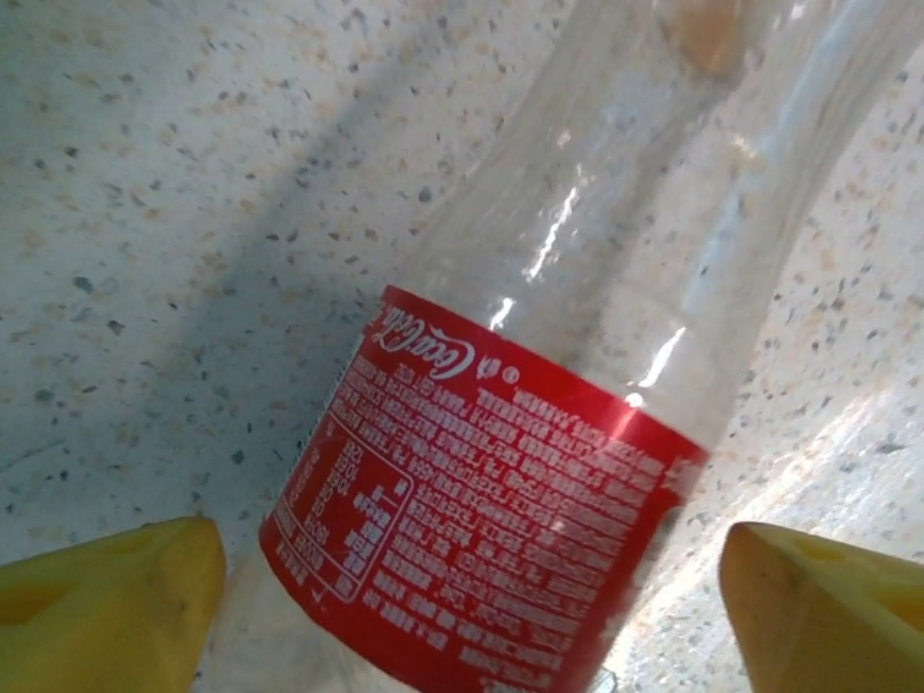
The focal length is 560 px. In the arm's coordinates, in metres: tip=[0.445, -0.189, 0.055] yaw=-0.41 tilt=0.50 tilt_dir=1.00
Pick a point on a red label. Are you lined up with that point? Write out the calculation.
Red label: at (472, 506)
Spot straight below the gripper: (469, 552)
Offset right in the image ≈ -0.002 m
Offset up in the image ≈ 0.014 m
Image right, in the arm's axes = (cos(yaw), sin(yaw)) = (cos(-0.41), sin(-0.41)) = (0.917, -0.399)
Image up, in the arm's axes = (-sin(yaw), cos(yaw)) = (0.399, 0.917)
Move = offset right × image right + offset up × image up = -0.002 × (0.917, -0.399) + 0.014 × (0.399, 0.917) = (0.004, 0.014) m
Goal = tip + move = (0.445, -0.189) + (0.004, 0.014) = (0.449, -0.175) m
Distance to move = √(0.004² + 0.014²) = 0.015 m
Lined up (within 0.02 m)? 0.015 < 0.02, so yes
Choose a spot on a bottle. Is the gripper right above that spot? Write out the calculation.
Bottle: at (493, 480)
Spot straight below the gripper: (469, 552)
Offset right in the image ≈ 0.001 m
Offset up in the image ≈ 0.017 m
Image right, in the arm's axes = (cos(yaw), sin(yaw)) = (cos(-0.41), sin(-0.41)) = (0.917, -0.399)
Image up, in the arm's axes = (-sin(yaw), cos(yaw)) = (0.399, 0.917)
Move = offset right × image right + offset up × image up = 0.001 × (0.917, -0.399) + 0.017 × (0.399, 0.917) = (0.008, 0.015) m
Goal = tip + move = (0.445, -0.189) + (0.008, 0.015) = (0.453, -0.174) m
Distance to move = √(0.008² + 0.015²) = 0.017 m
Lined up (within 0.02 m)? 0.017 < 0.02, so yes
